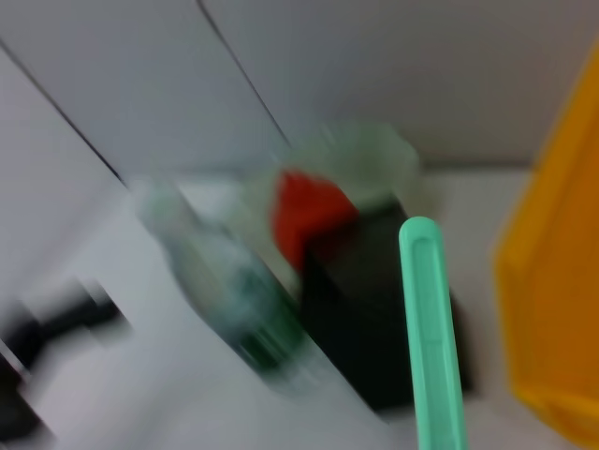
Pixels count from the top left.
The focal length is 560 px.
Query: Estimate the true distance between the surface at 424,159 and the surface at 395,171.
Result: ~6.6 centimetres
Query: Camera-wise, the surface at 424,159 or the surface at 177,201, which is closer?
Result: The surface at 177,201
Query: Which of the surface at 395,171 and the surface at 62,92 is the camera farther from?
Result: The surface at 62,92
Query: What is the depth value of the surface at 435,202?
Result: ~50.1 centimetres
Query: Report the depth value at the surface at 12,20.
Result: ~76.6 centimetres
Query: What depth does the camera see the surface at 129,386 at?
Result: ~54.2 centimetres
